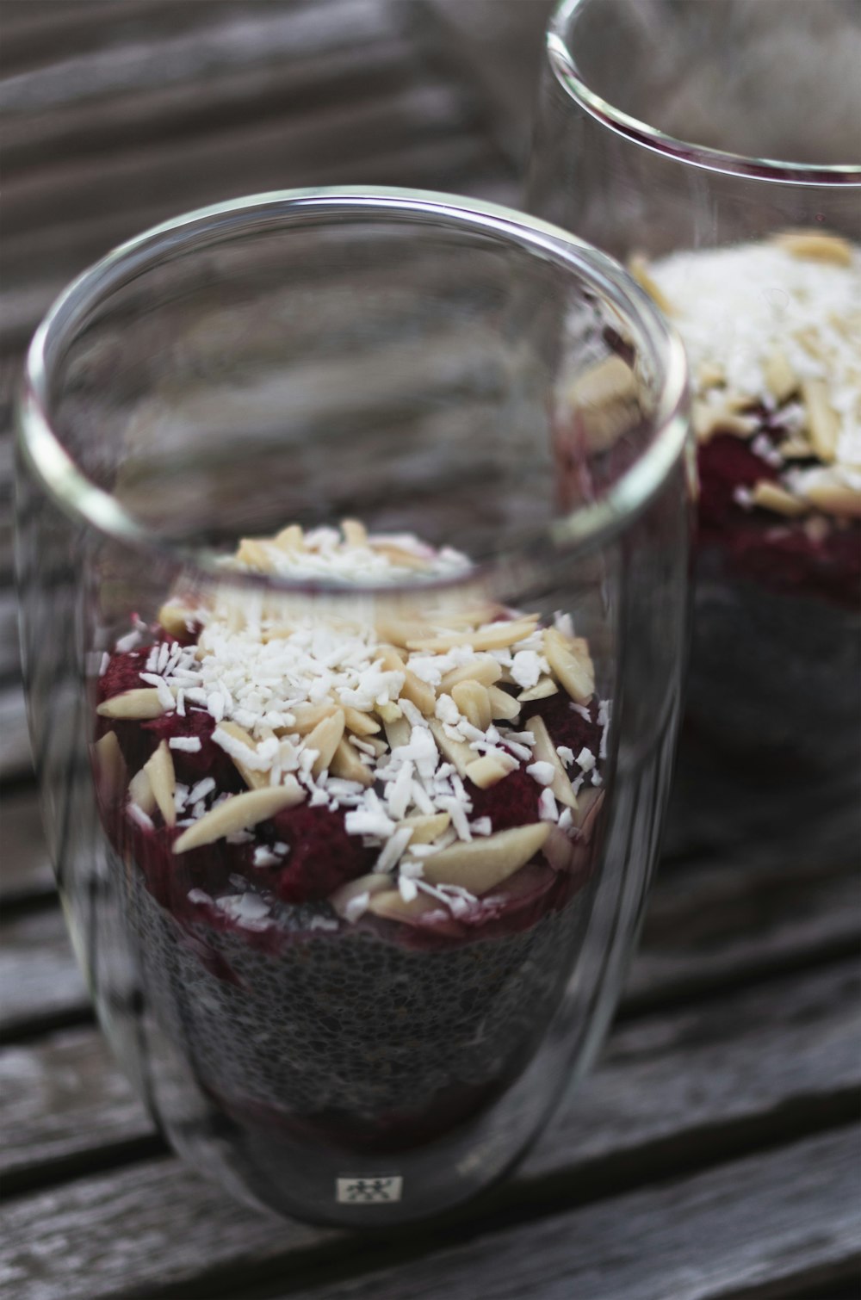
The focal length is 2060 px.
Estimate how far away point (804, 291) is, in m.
0.342
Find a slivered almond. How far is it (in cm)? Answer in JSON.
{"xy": [480, 636], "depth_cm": 26.3}
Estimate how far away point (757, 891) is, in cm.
36.4
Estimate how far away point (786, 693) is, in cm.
35.3
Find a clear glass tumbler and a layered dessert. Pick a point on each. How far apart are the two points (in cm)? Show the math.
Clear glass tumbler: at (354, 673), depth ≈ 26.4 cm
Layered dessert: at (354, 838), depth ≈ 25.8 cm
Offset in the image plane ≈ 2.0 cm
Depth offset = 26.4 - 25.8 = 0.6 cm
Straight-line distance = √(offset in the image plane² + depth offset²) = √(2.0² + 0.6²) = 2.1 cm
